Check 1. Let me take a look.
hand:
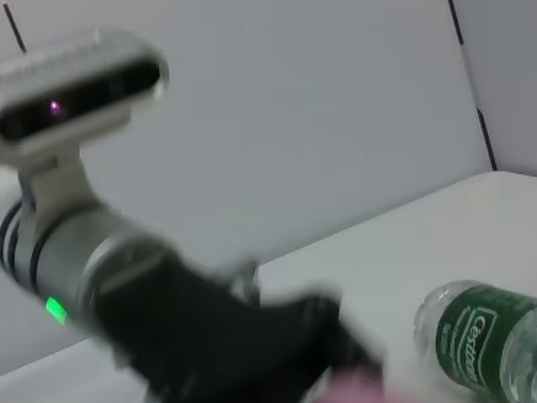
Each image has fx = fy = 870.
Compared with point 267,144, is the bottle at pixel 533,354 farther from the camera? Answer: no
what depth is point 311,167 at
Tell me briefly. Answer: The depth is 87.7 centimetres.
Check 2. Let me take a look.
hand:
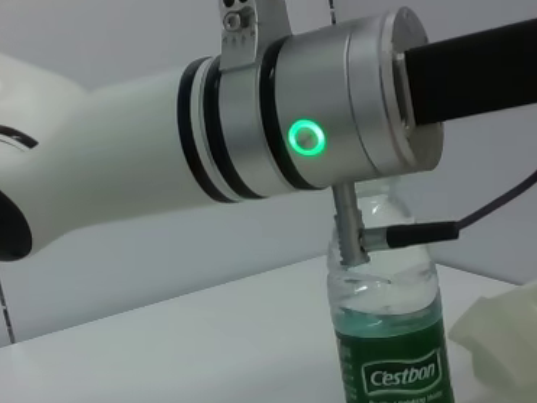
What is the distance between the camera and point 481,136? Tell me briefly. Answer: Roughly 77.1 centimetres from the viewpoint.
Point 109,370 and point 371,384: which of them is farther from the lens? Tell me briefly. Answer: I think point 109,370.
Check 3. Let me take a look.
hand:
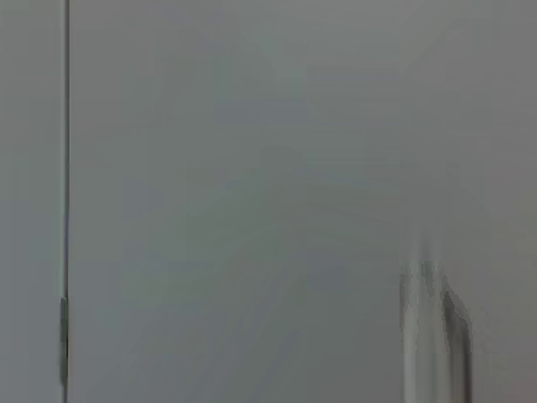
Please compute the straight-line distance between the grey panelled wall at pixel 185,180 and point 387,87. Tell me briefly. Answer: roughly 11.0 centimetres
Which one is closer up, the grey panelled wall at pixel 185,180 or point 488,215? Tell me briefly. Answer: Looks like point 488,215.
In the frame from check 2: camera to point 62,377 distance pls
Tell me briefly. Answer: About 72.7 centimetres.
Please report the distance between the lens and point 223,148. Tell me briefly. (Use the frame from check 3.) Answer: It's about 41.0 centimetres away.
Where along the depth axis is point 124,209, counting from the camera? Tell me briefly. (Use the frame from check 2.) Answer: Point 124,209 sits about 39.6 centimetres away.
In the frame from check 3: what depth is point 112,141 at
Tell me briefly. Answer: The camera is 44.7 centimetres from point 112,141.
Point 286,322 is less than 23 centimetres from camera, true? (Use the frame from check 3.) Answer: no
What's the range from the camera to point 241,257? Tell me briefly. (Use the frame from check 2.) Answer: It's about 94.6 centimetres away.
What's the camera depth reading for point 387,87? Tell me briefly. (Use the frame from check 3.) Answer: 36.9 centimetres from the camera.
